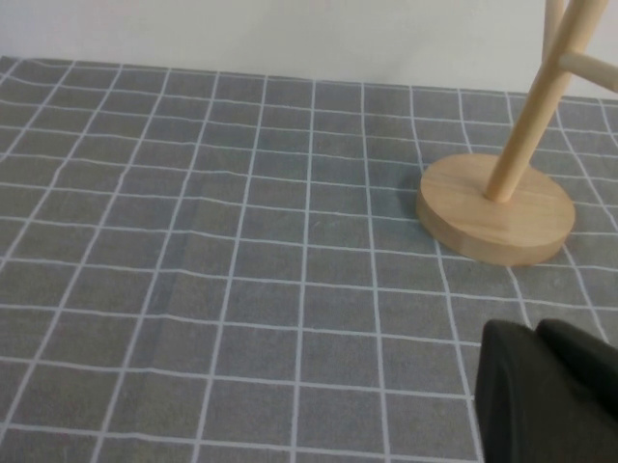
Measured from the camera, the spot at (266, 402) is 34 cm away.
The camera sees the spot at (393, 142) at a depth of 56 cm.
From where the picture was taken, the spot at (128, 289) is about 40 cm away.
